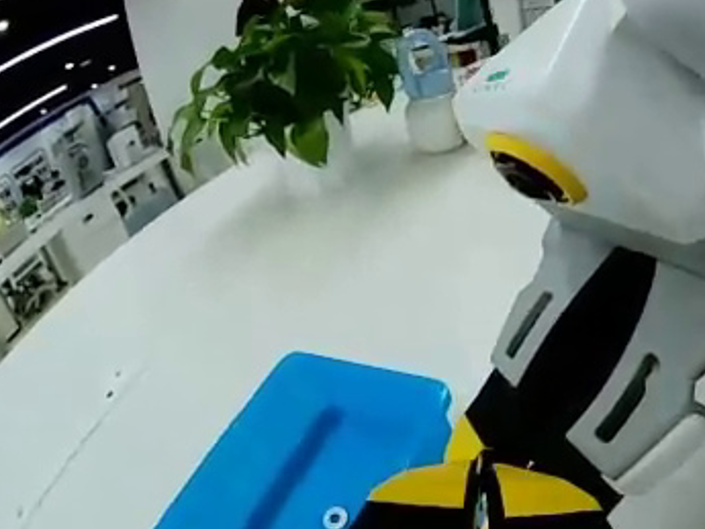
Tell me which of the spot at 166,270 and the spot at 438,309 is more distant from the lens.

The spot at 166,270

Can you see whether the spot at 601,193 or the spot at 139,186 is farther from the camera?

The spot at 139,186

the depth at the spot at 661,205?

Approximately 6.6 centimetres

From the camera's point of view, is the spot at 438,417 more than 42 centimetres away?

Nope

